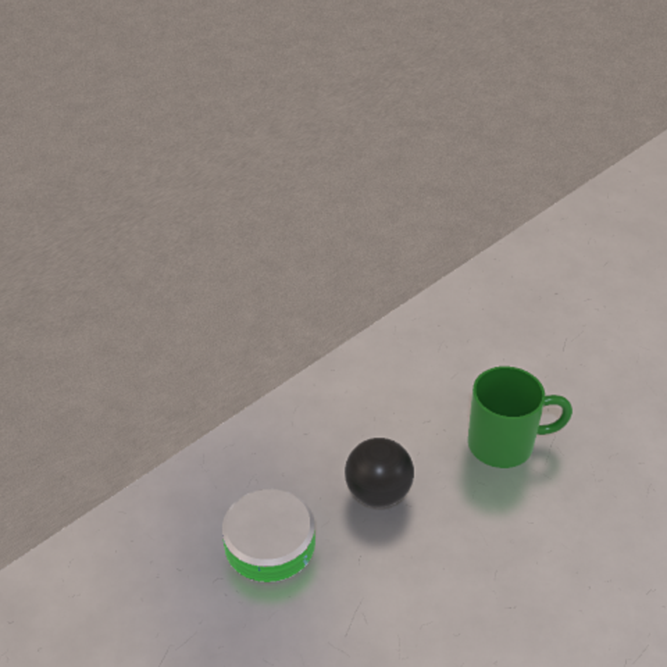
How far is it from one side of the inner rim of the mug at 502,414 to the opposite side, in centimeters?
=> 6.4
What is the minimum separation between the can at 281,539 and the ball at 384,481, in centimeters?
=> 4.4
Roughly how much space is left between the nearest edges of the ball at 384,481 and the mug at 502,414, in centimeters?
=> 7.5
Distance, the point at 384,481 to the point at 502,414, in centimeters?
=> 18.3
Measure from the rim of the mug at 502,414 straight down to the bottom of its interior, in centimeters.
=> 6.9
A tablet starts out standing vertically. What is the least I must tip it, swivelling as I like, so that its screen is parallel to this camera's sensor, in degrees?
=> 44
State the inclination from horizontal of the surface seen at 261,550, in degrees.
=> 0
